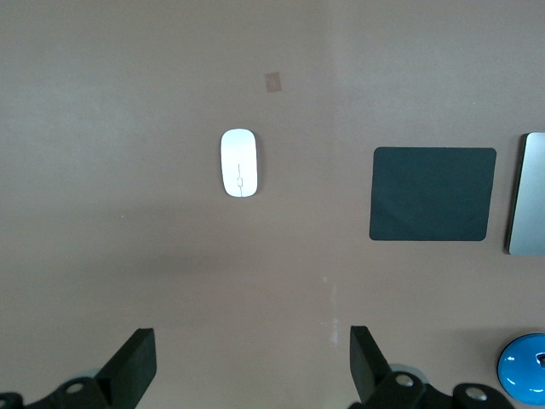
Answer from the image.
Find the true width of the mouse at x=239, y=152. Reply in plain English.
The breadth of the mouse at x=239, y=152 is about 0.058 meters.
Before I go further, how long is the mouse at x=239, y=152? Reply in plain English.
The real-world length of the mouse at x=239, y=152 comes to approximately 0.113 meters.
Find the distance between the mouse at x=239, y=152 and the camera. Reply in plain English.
The picture puts the mouse at x=239, y=152 at a depth of 0.545 meters.
